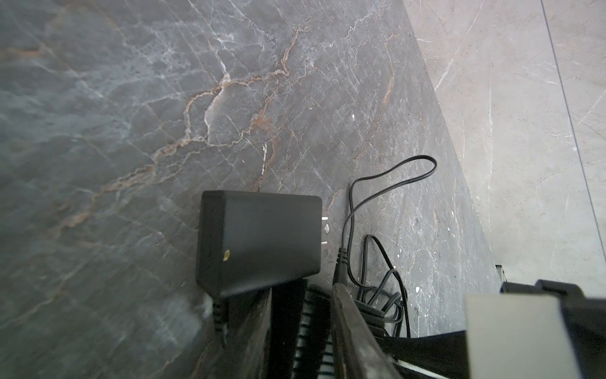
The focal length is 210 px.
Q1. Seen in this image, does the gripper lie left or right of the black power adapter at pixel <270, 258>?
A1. right

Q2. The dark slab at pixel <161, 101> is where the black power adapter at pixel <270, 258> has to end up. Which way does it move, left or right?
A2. left

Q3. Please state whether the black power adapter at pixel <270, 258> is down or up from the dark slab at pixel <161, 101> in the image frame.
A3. down

